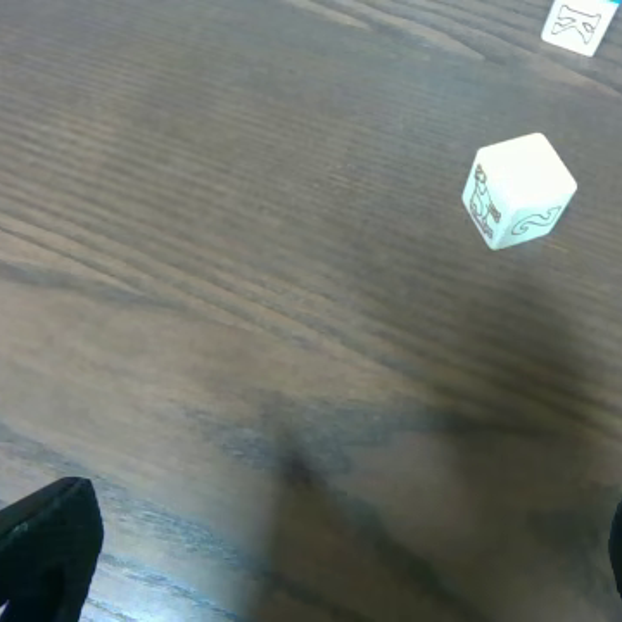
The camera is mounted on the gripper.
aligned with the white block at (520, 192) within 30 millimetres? no
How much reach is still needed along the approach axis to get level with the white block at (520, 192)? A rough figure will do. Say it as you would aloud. one hundred thirty-four millimetres
